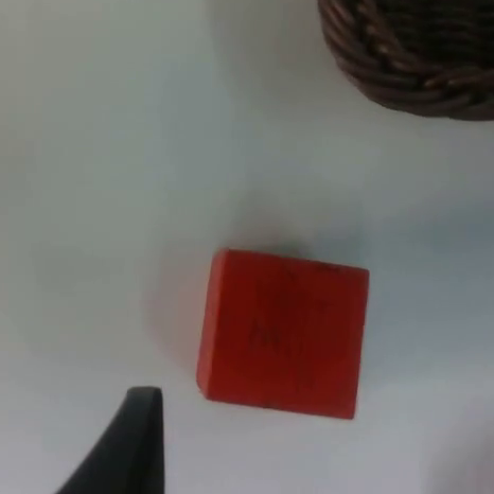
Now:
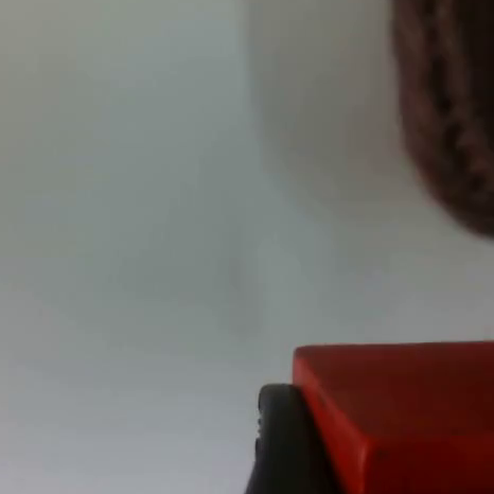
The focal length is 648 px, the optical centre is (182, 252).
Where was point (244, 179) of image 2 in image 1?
[206, 92]
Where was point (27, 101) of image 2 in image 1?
[12, 29]
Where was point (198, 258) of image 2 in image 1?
[168, 163]
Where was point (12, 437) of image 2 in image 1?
[14, 320]
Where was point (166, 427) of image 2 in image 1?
[146, 309]
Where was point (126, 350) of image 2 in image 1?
[109, 244]
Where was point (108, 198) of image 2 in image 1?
[87, 113]
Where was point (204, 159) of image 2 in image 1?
[170, 76]
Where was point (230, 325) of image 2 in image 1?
[198, 221]
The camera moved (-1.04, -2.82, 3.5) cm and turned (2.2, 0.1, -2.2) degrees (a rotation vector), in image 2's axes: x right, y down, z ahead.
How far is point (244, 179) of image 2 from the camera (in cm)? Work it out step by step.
Same point in image 1: (206, 92)
Lens distortion: small
With the camera's turn undone = (206, 92) rotated by (-2.2, -0.1, 2.2) degrees = (210, 119)
Parallax in y = 119 - 179 = -60 px
Pixels from centre = 119 - 252 = -133 px
Depth = (focal length * move down - pixels from centre * move ahead) / parallax = (648 * (-2.82) - (-133) * 3.5) / (-60) = (-1827.36 - (-465.5)) / (-60) = -1361.86 / (-60) = 22.7 cm
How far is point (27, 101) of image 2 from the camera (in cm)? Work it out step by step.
Same point in image 1: (12, 29)
Lens distortion: small
With the camera's turn undone = (12, 29) rotated by (-2.2, -0.1, 2.2) degrees = (21, 50)
Parallax in y = 50 - 101 = -51 px
Pixels from centre = 50 - 252 = -202 px
Depth = (focal length * move down - pixels from centre * move ahead) / parallax = (648 * (-2.82) - (-202) * 3.5) / (-51) = (-1827.36 - (-707)) / (-51) = -1120.36 / (-51) = 22.0 cm
